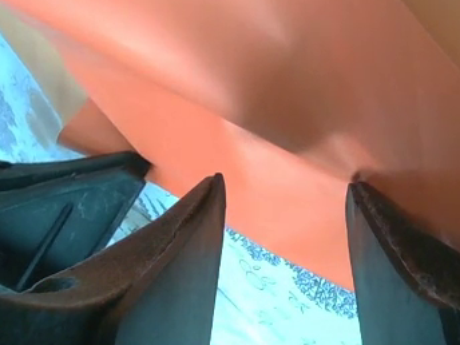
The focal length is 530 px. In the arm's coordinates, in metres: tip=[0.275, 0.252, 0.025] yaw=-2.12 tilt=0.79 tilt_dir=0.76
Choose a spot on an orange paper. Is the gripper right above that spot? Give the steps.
Orange paper: pixel (206, 0)
Where the gripper would land: (309, 174)
Error right in the picture ~ -0.030 m
Error up in the picture ~ 0.049 m
Picture right, in the arm's axes = (cos(yaw), sin(yaw)) = (cos(-2.12), sin(-2.12)) = (-0.522, -0.853)
Picture up, in the arm's axes = (-sin(yaw), cos(yaw)) = (0.853, -0.522)
Move = error right * picture right + error up * picture up = -0.030 * (-0.522, -0.853) + 0.049 * (0.853, -0.522) = (0.057, 0.000) m
Target = tip + move = (0.275, 0.252) + (0.057, 0.000) = (0.332, 0.252) m
Distance to move = sqrt(0.057**2 + 0.000**2) = 0.057 m
Lined up (within 0.02 m)? 0.057 >= 0.02, so no
